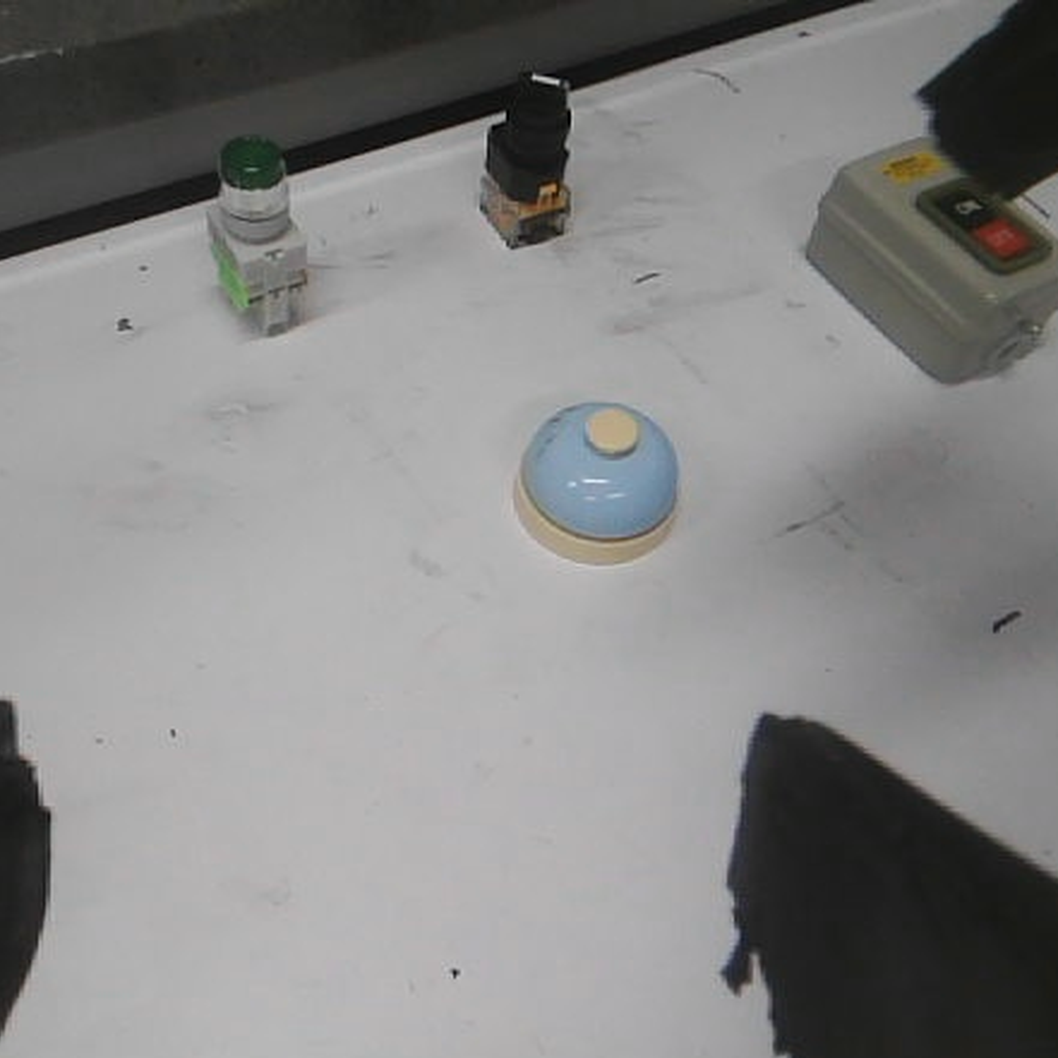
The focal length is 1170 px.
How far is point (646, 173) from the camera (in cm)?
57.9
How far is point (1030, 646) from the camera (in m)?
0.434
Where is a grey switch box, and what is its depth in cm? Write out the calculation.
Position in the image: (960, 277)
Endpoints: (834, 182), (1038, 341)
Size in the image = √((1038 - 834)² + (341 - 182)²) = 259 px
True size ≈ 10.9 cm
Distance = focal length × true size / size in the image = 1170 × 10.9 / 259 = 49.2 cm
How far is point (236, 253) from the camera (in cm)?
46.2
